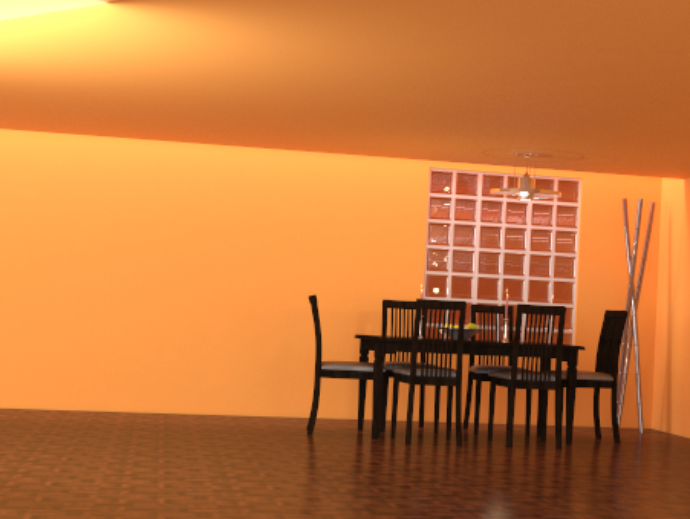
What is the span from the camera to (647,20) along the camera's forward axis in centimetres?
441

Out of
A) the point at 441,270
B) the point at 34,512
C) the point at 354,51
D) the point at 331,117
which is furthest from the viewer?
the point at 441,270

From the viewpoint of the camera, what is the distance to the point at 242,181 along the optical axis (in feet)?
29.6

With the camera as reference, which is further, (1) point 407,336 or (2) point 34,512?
(1) point 407,336

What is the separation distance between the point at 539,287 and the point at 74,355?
3.12 meters

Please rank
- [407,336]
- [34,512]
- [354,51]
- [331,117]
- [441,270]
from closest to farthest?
1. [34,512]
2. [354,51]
3. [331,117]
4. [407,336]
5. [441,270]

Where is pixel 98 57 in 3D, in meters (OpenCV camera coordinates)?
(-1.02, -0.84, 5.76)

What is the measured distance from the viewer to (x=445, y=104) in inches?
254

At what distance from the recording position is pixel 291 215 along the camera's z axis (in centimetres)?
906

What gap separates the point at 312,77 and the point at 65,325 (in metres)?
3.58

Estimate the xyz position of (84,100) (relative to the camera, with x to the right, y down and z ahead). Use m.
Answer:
(-1.31, -0.81, 7.01)

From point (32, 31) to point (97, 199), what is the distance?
3665 mm

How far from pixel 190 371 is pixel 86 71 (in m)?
3.23

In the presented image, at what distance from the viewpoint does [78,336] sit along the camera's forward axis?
8858mm

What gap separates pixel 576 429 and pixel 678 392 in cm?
73

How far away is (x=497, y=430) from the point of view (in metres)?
8.60

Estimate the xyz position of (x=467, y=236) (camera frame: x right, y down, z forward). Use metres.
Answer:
(0.84, -0.16, 9.23)

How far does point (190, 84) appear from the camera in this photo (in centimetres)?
632

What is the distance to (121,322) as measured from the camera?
29.2ft

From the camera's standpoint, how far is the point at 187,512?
4.69 meters

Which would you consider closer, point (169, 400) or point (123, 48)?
point (123, 48)

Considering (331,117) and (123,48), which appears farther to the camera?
(331,117)

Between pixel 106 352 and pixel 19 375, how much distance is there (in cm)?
55
